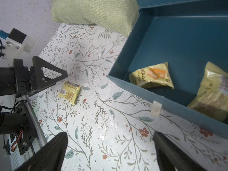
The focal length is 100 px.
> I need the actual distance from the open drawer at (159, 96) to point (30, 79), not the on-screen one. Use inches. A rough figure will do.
10
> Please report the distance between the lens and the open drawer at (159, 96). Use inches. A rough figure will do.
5
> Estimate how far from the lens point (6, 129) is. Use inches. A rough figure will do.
11
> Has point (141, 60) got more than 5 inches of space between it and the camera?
Yes
